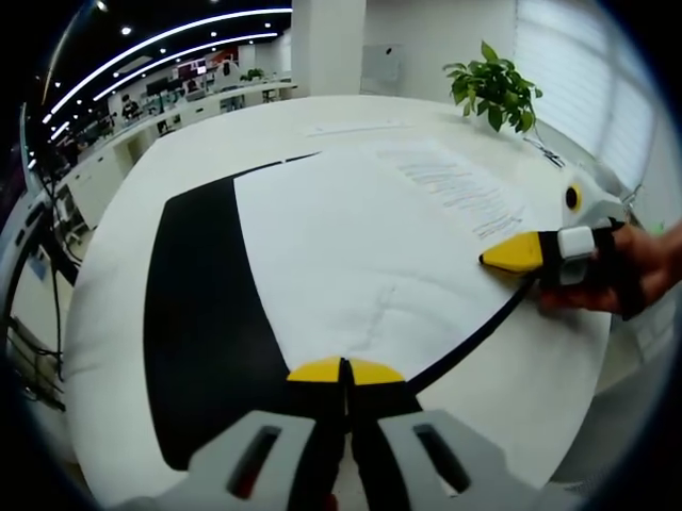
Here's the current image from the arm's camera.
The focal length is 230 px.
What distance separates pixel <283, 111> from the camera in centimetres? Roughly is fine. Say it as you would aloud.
Sixty centimetres
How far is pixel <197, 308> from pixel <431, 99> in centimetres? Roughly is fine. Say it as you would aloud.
Three hundred eight centimetres
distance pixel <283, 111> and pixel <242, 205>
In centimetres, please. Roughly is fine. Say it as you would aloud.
Fifty-six centimetres
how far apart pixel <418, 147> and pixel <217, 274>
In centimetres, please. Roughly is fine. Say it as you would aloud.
Thirty-six centimetres
